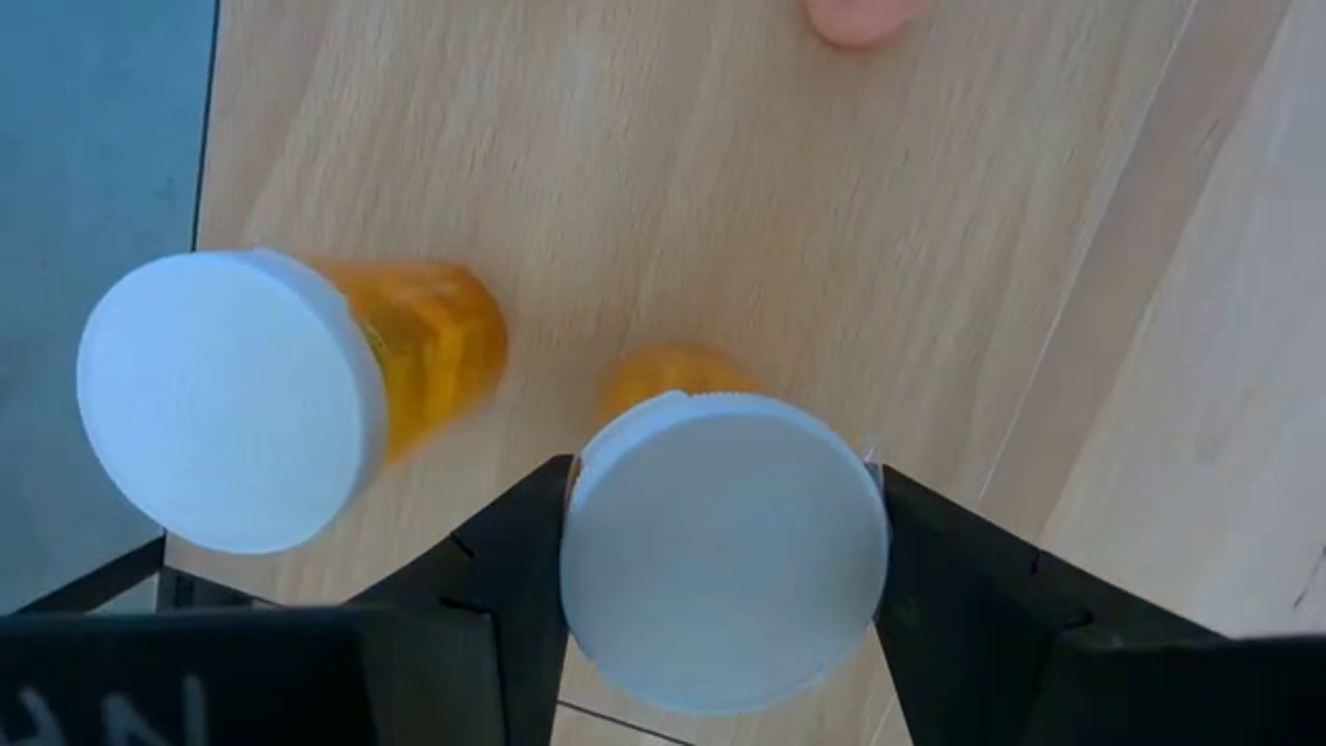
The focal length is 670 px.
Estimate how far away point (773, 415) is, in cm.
8.1
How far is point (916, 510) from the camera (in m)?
0.082
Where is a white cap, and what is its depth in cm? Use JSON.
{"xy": [233, 394], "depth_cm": 9.3}
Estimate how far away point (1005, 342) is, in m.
0.143
